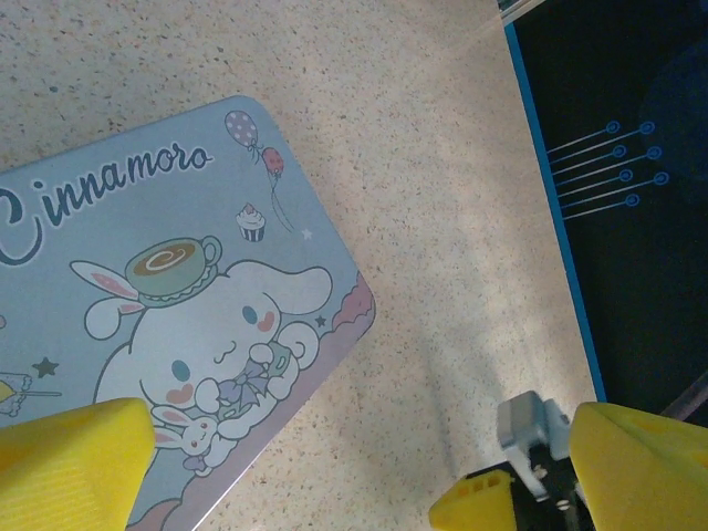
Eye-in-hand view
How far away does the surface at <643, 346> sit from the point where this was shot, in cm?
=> 61.0 cm
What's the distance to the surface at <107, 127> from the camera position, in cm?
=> 22.5 cm
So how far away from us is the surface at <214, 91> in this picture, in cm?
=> 27.5 cm
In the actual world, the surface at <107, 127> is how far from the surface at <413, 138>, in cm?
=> 27.5 cm
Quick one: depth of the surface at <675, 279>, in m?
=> 0.578 m
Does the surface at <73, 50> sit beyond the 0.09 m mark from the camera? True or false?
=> true
